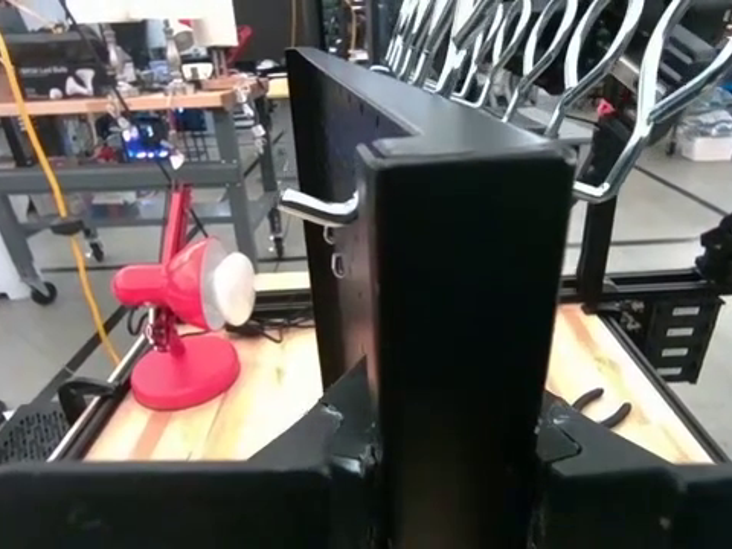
what depth is point <513, 365> at

5.8 cm

Compared with point <151, 391>, is point <410, 471> farther from the camera? Return a boolean.

False

Any idea how far point <151, 391> is from point <410, 471>?

59.4 cm

More than 10 cm between the camera and point <558, 160>? Return a boolean.

False

